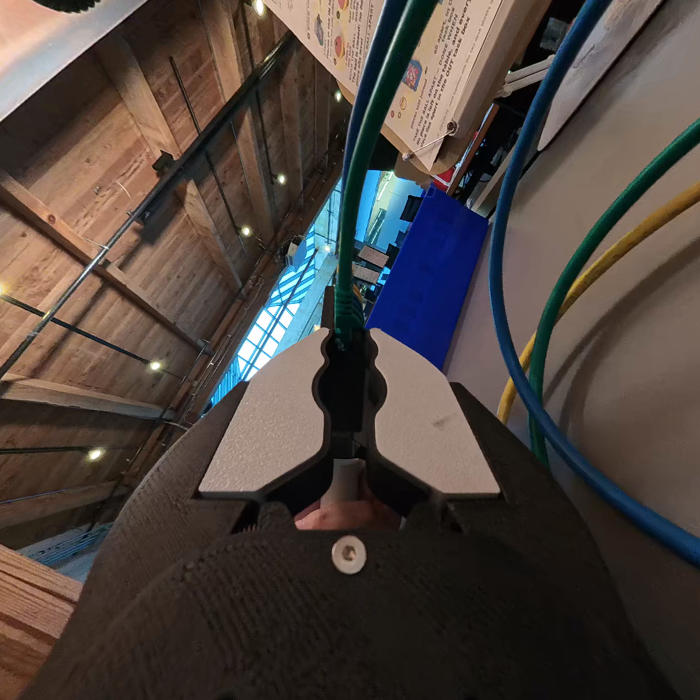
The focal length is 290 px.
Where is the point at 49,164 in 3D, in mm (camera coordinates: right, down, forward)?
(-2253, -1391, 2199)

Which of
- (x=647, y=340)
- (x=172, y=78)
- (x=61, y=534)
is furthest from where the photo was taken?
(x=61, y=534)

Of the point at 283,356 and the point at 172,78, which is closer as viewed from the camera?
the point at 283,356

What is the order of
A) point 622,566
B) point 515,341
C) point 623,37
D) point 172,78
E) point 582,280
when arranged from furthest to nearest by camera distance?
1. point 172,78
2. point 623,37
3. point 515,341
4. point 582,280
5. point 622,566

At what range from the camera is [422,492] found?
65mm

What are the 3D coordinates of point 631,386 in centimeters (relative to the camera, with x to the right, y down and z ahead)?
(10.6, 1.4, 11.1)

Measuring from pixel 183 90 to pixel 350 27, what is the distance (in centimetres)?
381.7

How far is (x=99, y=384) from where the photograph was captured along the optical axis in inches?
140.21

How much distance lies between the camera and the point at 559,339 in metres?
0.164

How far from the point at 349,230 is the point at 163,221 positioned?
13.944 feet

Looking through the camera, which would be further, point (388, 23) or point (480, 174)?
point (480, 174)

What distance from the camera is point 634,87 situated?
206mm

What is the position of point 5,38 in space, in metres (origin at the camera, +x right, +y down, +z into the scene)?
(-1.480, -1.341, 1.262)

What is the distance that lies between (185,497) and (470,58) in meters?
0.373

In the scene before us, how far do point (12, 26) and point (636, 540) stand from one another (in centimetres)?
246.5

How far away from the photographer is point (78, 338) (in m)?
3.032

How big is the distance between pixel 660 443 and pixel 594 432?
2.4cm

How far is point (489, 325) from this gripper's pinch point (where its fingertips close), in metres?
0.178

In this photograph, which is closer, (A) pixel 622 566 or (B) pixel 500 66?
(A) pixel 622 566

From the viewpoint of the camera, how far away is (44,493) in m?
3.466

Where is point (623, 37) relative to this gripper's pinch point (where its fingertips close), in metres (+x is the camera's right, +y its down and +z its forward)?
(0.228, -0.252, 0.100)

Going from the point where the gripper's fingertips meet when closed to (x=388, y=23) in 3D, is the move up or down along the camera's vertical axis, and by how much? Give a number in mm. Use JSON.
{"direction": "up", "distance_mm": 76}

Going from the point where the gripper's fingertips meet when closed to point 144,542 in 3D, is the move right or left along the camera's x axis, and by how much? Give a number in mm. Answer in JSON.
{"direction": "left", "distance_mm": 38}

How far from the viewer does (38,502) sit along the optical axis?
3.300m

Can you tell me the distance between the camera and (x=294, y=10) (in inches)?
15.90

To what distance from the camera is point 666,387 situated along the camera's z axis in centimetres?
9.9

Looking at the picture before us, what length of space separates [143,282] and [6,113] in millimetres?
2753
